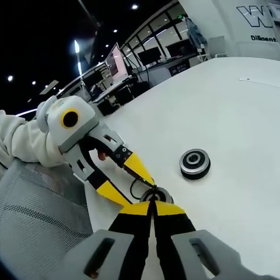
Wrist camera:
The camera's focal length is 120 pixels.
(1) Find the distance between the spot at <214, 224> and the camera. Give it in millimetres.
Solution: Somewhere near 92 mm.
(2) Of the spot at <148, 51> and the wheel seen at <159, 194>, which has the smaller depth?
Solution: It looks like the wheel seen at <159, 194> is nearer.
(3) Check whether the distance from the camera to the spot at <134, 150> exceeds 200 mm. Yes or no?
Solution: Yes
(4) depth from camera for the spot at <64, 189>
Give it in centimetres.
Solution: Its depth is about 28 cm.
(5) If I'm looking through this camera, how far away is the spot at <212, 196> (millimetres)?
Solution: Close to 118 mm.
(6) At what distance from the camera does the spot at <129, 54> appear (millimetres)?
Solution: Roughly 4032 mm.
